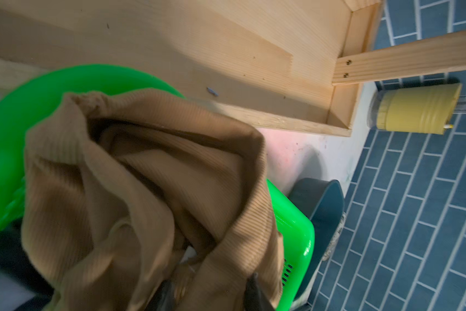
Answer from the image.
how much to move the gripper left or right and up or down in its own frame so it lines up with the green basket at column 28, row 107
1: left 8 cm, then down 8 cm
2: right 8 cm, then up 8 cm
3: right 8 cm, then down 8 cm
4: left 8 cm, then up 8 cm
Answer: 4
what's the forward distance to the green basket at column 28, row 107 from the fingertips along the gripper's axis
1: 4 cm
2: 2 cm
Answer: 2
